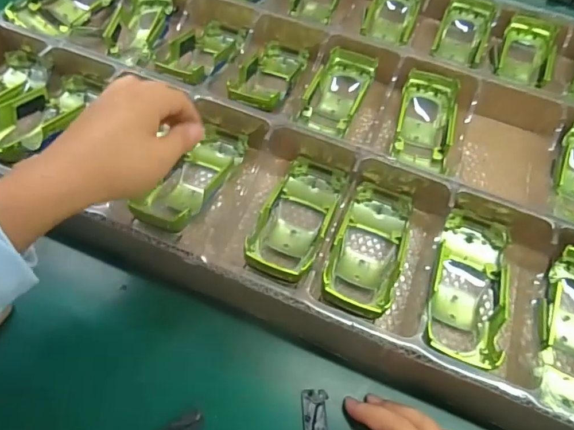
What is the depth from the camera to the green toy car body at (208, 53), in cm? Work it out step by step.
Opposite edges: (178, 79), (246, 28)
True span across the line of sight ~ 9.2 cm
Span in the image = sqrt((246 - 178)**2 + (79 - 28)**2) = 85 px
Focal length ~ 430 px
Distance = focal length * true span / span in the image = 430 * 9.2 / 85 = 46.5 cm
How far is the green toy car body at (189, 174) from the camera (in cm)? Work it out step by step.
Opposite edges: (150, 225), (242, 134)
True span across the line of sight ~ 11.4 cm
Span in the image = sqrt((242 - 150)**2 + (225 - 134)**2) = 129 px
Distance = focal length * true span / span in the image = 430 * 11.4 / 129 = 38.0 cm
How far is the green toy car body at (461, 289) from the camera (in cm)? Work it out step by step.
Opposite edges: (477, 216), (463, 362)
True span across the line of sight ~ 11.4 cm
Span in the image = sqrt((477 - 463)**2 + (362 - 216)**2) = 147 px
Distance = focal length * true span / span in the image = 430 * 11.4 / 147 = 33.3 cm
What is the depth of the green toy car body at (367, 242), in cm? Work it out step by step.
Opposite edges: (389, 190), (349, 311)
True span across the line of sight ~ 10.4 cm
Span in the image = sqrt((389 - 349)**2 + (311 - 190)**2) = 127 px
Distance = focal length * true span / span in the image = 430 * 10.4 / 127 = 35.2 cm
